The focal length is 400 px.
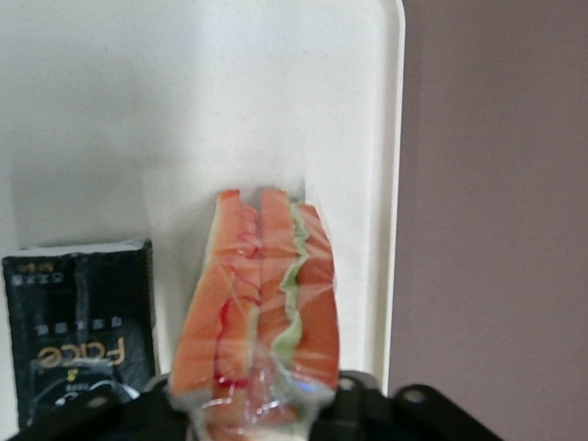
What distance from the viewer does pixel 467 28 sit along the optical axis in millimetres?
218

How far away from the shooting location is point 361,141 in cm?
20.8

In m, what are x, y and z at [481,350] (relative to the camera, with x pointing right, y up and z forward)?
(0.116, -0.081, 0.244)

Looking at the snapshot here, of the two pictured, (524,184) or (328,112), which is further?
(524,184)

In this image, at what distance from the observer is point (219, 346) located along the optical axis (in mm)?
112

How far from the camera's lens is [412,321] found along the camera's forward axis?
9.05 inches

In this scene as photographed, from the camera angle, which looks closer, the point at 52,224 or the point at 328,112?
the point at 52,224

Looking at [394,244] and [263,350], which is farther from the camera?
[394,244]

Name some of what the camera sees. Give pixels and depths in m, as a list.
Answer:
- black carton (83, 325): 0.158 m
- tray (169, 90): 0.183 m
- sandwich (261, 284): 0.132 m

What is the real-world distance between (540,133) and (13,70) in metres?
0.279

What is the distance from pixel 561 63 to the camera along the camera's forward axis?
0.235 m

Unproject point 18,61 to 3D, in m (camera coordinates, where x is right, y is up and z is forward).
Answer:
(-0.117, 0.068, 0.167)

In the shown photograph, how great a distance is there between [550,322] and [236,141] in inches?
9.07

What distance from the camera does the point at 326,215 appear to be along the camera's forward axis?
0.208m

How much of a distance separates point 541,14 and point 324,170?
16.3 centimetres

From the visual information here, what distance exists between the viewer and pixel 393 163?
20.7 centimetres

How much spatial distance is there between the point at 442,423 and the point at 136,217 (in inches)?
5.95

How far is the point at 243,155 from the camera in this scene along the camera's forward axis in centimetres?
19.4
